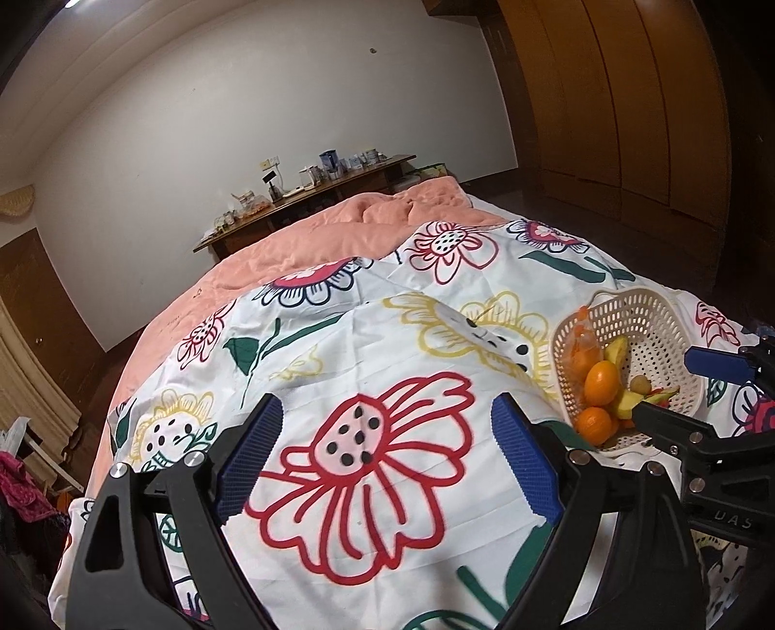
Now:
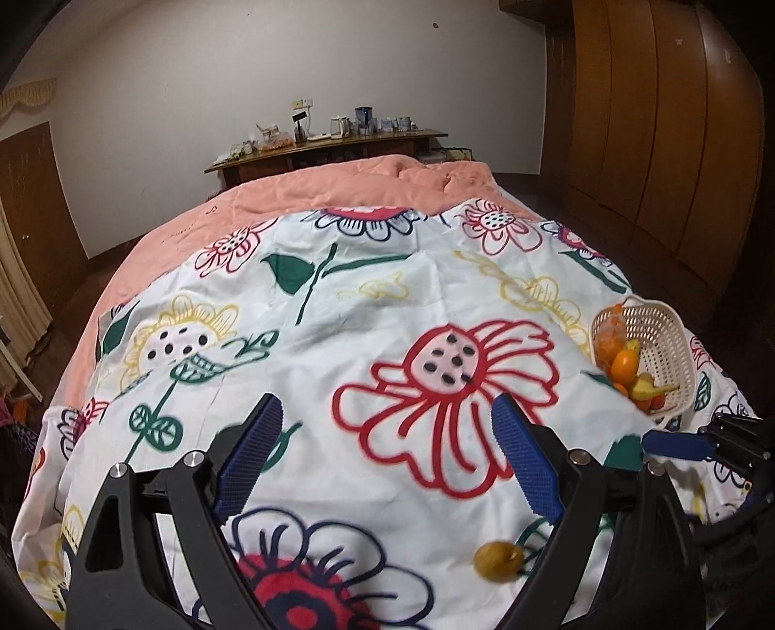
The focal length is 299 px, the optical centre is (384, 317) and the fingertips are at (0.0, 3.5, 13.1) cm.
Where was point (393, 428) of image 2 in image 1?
[290, 513]
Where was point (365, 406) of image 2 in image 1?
[270, 493]
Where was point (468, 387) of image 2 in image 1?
[365, 467]
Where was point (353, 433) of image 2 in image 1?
[257, 518]
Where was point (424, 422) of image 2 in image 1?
[318, 507]
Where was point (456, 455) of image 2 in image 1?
[343, 542]
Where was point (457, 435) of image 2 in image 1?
[347, 521]
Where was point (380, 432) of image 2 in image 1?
[279, 517]
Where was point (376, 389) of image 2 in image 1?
[282, 475]
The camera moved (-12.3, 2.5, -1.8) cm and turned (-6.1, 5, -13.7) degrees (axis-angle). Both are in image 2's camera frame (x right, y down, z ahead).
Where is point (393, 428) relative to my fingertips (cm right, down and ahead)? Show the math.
Match in image 1: (290, 513)
Lens distortion: too large to triangulate
Estimated depth ≈ 20.4 cm
Right of the camera ≈ 0.7 cm
Down from the camera ≈ 7.9 cm
From the fingertips = (right, down, depth) - fingertips = (0.7, 7.9, 20.4) - (0.0, 3.5, 13.1) = (0.7, 4.4, 7.3) cm
Between the fingers? no
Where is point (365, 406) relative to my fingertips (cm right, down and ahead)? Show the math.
Match in image 1: (270, 493)
Lens distortion: too large to triangulate
Estimated depth ≈ 22.0 cm
Right of the camera ≈ -1.4 cm
Down from the camera ≈ 6.8 cm
From the fingertips = (right, down, depth) - fingertips = (-1.4, 6.8, 22.0) - (0.0, 3.5, 13.1) = (-1.4, 3.3, 8.9) cm
Between the fingers? no
